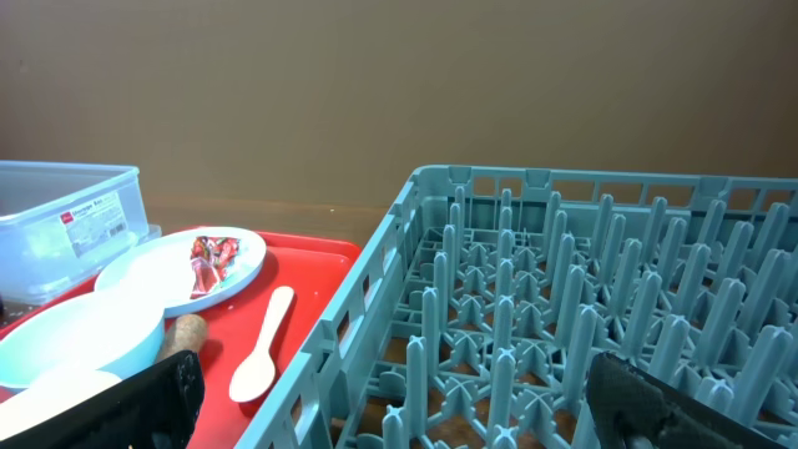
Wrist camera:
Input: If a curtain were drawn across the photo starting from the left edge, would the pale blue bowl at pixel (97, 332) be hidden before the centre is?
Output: yes
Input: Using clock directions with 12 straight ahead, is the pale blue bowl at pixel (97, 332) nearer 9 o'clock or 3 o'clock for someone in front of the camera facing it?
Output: 3 o'clock
